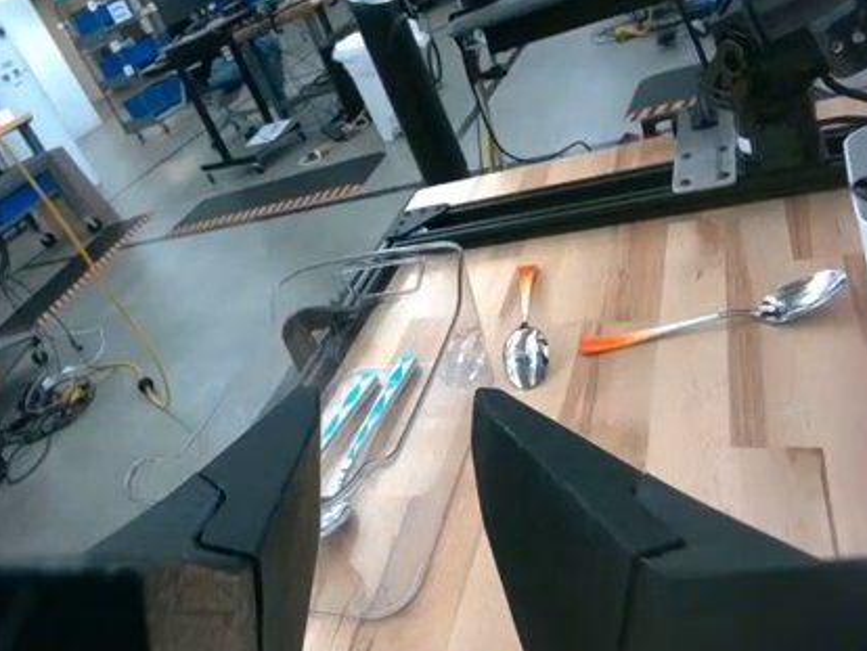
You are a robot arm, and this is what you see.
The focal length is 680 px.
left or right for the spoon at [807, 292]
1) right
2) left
1
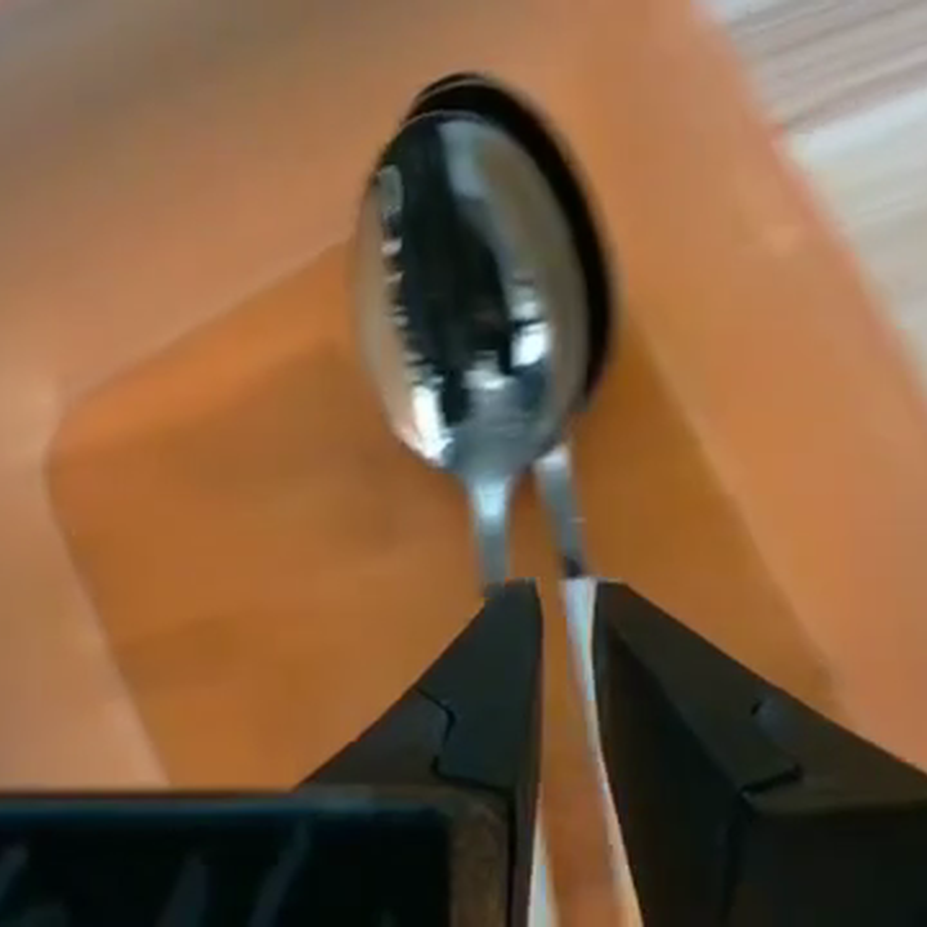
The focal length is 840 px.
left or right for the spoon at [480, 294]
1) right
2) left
2
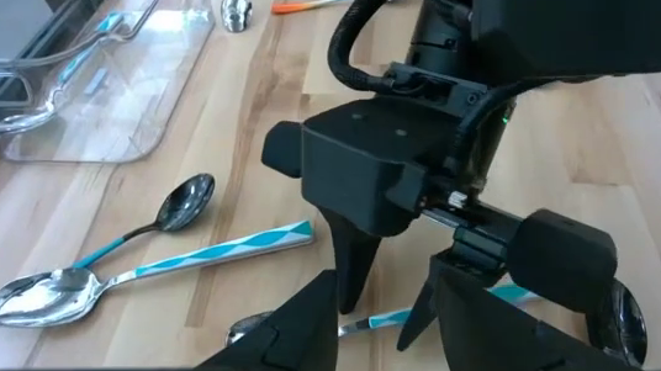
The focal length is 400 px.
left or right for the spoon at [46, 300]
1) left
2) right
1
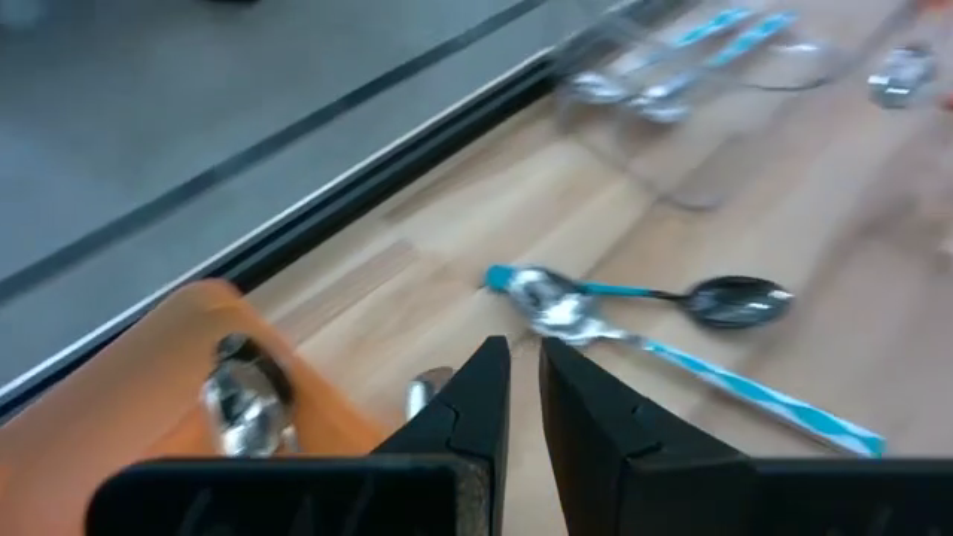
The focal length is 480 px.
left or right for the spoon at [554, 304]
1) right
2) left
1
